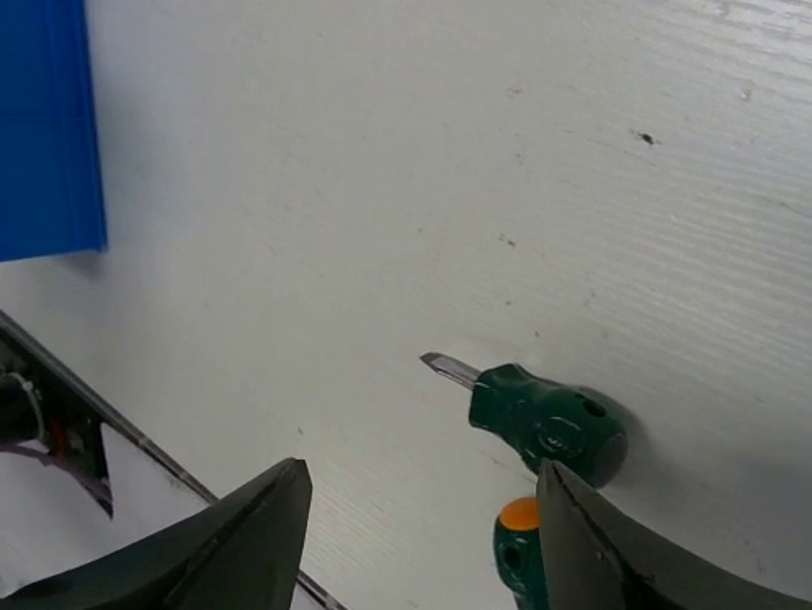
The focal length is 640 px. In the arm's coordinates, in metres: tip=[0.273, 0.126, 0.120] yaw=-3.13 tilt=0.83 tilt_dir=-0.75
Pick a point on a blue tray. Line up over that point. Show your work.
Blue tray: at (12, 130)
Where the gripper would land: (621, 369)
Error right in the image ≈ -0.359 m
Error up in the image ≈ 0.086 m
Image right, in the arm's axes = (cos(yaw), sin(yaw)) = (cos(-3.13), sin(-3.13)) = (-1.000, -0.012)
Image up, in the arm's axes = (-sin(yaw), cos(yaw)) = (0.012, -1.000)
Move = error right × image right + error up × image up = -0.359 × (-1.000, -0.012) + 0.086 × (0.012, -1.000) = (0.360, -0.082) m
Target = tip + move = (0.273, 0.126) + (0.360, -0.082) = (0.633, 0.044) m
Distance to move = √(0.360² + (-0.082)²) = 0.369 m
Lined up before moving (within 0.02 m)? 0.369 ≥ 0.02, so no
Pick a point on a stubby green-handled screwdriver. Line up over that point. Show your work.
Stubby green-handled screwdriver: at (549, 421)
Where the gripper would land: (621, 369)
Error right in the image ≈ -0.013 m
Error up in the image ≈ -0.016 m
Image right, in the arm's axes = (cos(yaw), sin(yaw)) = (cos(-3.13), sin(-3.13)) = (-1.000, -0.012)
Image up, in the arm's axes = (-sin(yaw), cos(yaw)) = (0.012, -1.000)
Move = error right × image right + error up × image up = -0.013 × (-1.000, -0.012) + (-0.016) × (0.012, -1.000) = (0.013, 0.016) m
Target = tip + move = (0.273, 0.126) + (0.013, 0.016) = (0.286, 0.142) m
Distance to move = √(0.013² + 0.016²) = 0.021 m
Lined up before moving (within 0.02 m)? 0.021 ≥ 0.02, so no
